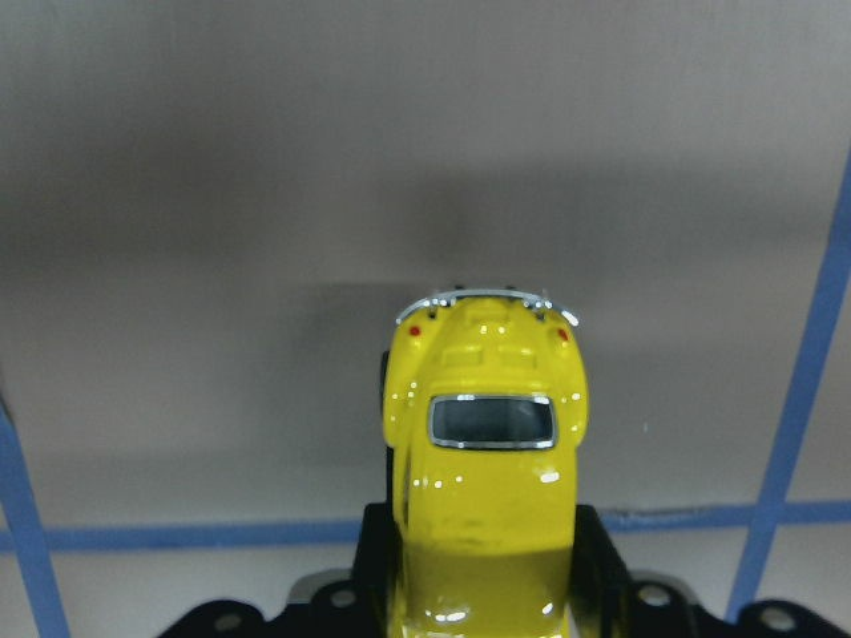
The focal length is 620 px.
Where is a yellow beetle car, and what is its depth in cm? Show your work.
Pixel: (486, 412)
Endpoints: (392, 463), (575, 463)
Span in the image = 575 - 392 = 183 px
Physical span ~ 4.0 cm
Distance = focal length * physical span / span in the image = 620 * 4.0 / 183 = 13.6 cm
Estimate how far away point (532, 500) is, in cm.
13.2
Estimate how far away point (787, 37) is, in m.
0.16
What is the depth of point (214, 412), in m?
0.19
